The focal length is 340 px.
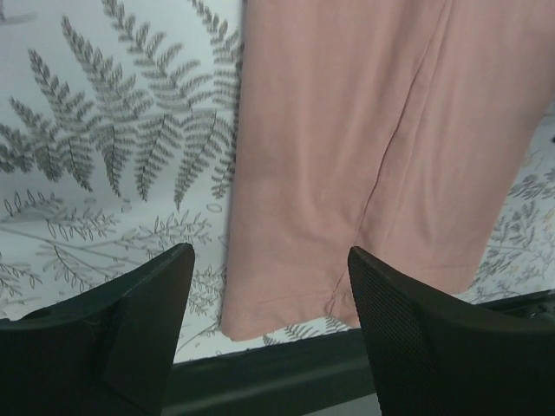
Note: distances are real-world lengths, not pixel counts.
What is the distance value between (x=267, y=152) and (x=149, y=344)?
4.61 inches

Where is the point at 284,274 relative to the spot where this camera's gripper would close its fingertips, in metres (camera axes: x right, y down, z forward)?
(0.011, 0.026, 0.089)

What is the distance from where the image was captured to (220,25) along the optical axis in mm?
147

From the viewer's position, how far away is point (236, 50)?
0.154 meters

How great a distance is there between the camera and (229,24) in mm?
148

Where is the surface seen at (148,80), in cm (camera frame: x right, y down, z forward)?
(-5.3, -5.7, 14.7)

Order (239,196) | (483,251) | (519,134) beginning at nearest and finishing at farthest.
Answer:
(239,196), (519,134), (483,251)

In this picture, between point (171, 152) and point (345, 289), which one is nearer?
point (171, 152)

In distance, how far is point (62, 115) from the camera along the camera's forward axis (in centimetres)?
14.2

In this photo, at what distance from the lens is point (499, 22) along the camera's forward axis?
0.649 feet

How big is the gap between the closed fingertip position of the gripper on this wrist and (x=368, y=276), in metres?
0.048

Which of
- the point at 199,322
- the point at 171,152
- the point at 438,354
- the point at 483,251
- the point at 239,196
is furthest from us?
the point at 483,251

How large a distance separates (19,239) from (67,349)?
132 mm

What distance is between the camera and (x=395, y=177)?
227mm

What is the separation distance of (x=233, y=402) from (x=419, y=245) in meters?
0.210

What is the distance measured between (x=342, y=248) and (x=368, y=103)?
10.3 centimetres

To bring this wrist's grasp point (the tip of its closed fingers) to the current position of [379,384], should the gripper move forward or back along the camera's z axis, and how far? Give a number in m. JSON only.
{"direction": "back", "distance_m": 0.044}

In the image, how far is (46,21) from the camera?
0.125m

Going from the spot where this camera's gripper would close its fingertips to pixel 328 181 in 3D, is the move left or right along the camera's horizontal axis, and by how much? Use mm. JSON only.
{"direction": "right", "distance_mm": 37}

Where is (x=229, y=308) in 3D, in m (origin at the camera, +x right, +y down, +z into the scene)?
(-0.028, 0.067, 0.232)

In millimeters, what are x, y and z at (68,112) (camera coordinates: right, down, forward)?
(-86, -42, 142)

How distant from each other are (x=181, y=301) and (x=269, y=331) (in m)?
0.141

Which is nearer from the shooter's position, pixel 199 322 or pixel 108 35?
pixel 108 35

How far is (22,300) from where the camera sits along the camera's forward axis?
0.582ft

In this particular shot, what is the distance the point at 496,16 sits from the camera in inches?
7.68

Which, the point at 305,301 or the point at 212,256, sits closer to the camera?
the point at 212,256

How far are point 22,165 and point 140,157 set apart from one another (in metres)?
0.049
